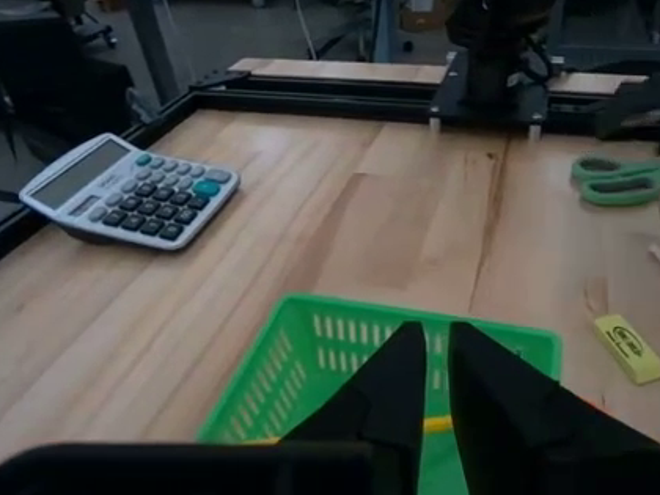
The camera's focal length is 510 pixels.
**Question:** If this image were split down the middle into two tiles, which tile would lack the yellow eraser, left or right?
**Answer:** Left

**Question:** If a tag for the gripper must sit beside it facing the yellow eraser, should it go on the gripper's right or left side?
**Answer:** Right

